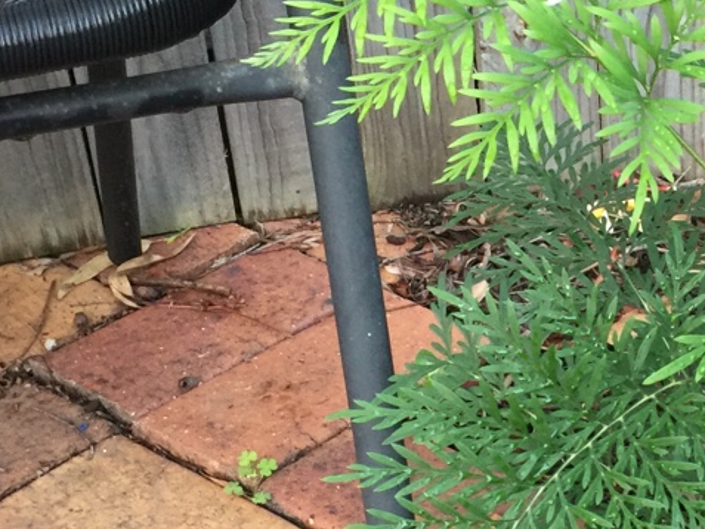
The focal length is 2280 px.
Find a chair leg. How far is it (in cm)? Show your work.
Pixel: (348, 246)
Edge pixels: (325, 61), (389, 514)
Span in pixels = sqrt((389 - 325)^2 + (514 - 61)^2) = 457 px
True span ≈ 26.8 cm
Depth = focal length * true span / span in pixels = 2280 * 26.8 / 457 = 133.7 cm
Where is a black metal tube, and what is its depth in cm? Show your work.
Pixel: (116, 175)
Edge pixels: (105, 61), (124, 263)
Span in pixels = sqrt((124 - 105)^2 + (263 - 61)^2) = 203 px
True span ≈ 15.9 cm
Depth = focal length * true span / span in pixels = 2280 * 15.9 / 203 = 178.6 cm
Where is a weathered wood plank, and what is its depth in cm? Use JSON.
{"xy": [25, 188], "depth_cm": 183.4}
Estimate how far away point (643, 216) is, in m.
1.30
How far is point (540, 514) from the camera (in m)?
1.15
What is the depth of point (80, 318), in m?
1.78
